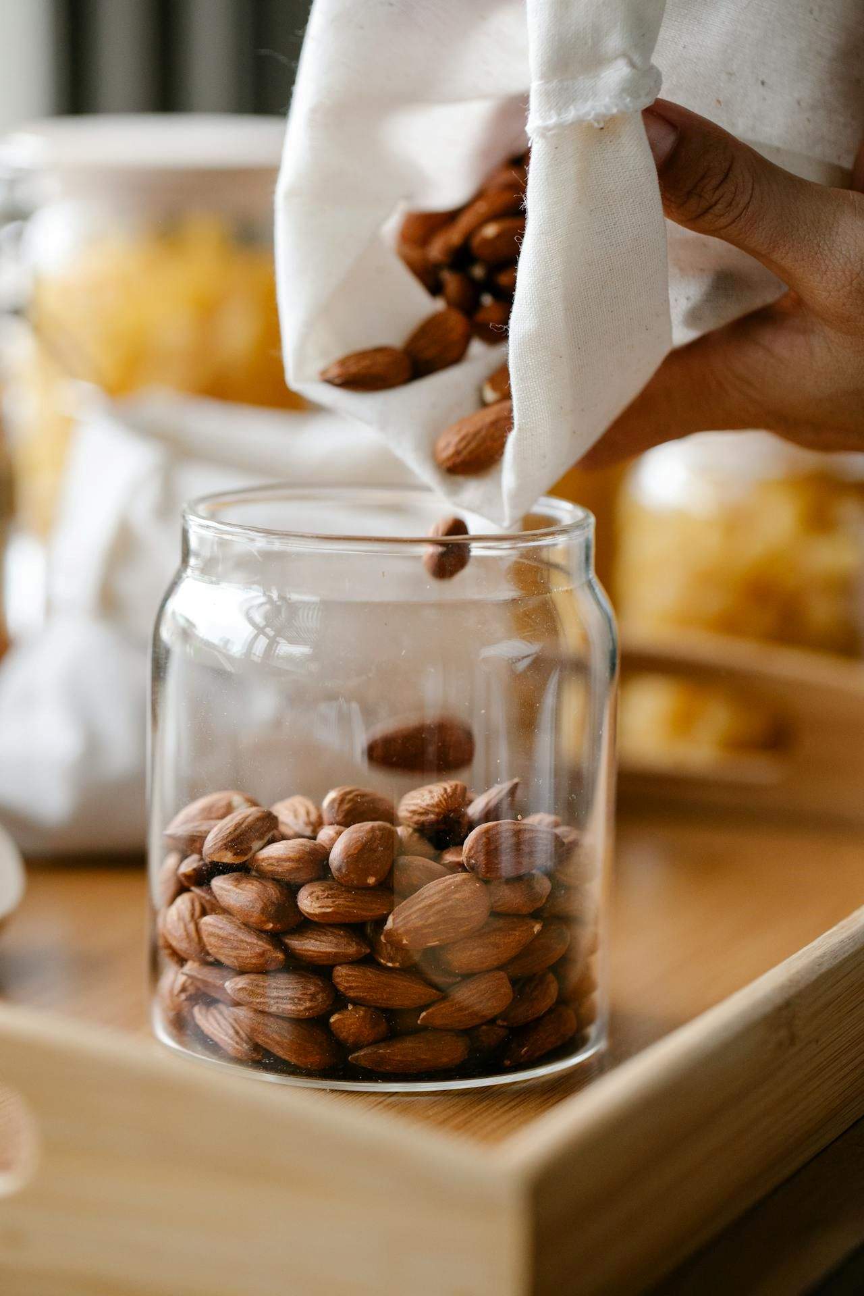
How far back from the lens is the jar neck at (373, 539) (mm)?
431 millimeters
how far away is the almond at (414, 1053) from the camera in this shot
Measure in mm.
430 millimeters
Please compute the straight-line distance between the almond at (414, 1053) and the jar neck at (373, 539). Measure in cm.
10.0 centimeters
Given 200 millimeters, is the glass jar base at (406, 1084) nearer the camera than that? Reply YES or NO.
NO
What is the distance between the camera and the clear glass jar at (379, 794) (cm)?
44.3 centimeters
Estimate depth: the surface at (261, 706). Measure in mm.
450 millimeters
